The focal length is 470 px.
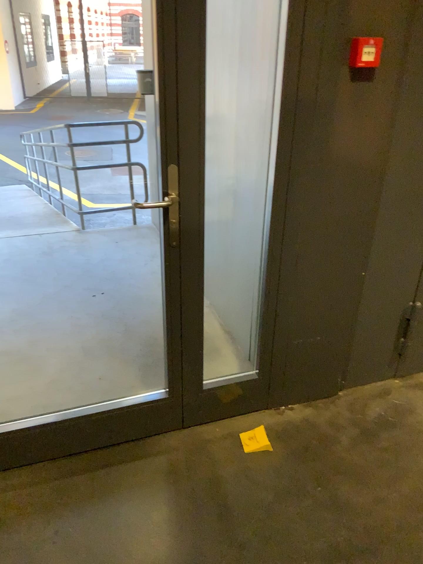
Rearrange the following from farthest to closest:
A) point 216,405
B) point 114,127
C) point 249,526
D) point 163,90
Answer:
point 114,127 → point 216,405 → point 249,526 → point 163,90

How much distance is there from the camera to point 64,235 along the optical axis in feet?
12.7

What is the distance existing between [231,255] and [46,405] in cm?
114

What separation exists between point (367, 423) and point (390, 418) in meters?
0.11

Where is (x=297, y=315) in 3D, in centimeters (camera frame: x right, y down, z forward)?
(37, 17, 198)

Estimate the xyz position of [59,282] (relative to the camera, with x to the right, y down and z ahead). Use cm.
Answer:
(-104, 4, 323)

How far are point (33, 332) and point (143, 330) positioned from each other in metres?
0.63

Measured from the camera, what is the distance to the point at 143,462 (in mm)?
1873

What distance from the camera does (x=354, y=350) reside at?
2236mm

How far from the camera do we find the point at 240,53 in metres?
2.00

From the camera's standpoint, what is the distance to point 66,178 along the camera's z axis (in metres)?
3.51

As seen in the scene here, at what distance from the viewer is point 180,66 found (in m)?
1.38

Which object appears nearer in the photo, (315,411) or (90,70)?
(315,411)

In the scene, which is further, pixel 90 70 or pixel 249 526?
pixel 90 70

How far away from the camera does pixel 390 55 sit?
1605 mm

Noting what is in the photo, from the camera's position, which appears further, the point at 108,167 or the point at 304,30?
the point at 108,167

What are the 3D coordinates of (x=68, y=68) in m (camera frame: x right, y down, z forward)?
(-1.02, -1.49, 3.36)

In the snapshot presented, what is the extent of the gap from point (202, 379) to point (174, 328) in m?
0.35

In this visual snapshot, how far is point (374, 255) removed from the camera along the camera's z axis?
2006 mm

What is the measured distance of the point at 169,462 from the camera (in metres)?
1.88

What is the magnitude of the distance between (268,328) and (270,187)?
61 cm

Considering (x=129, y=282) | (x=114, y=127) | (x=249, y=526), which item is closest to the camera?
(x=249, y=526)

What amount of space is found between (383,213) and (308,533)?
4.07ft
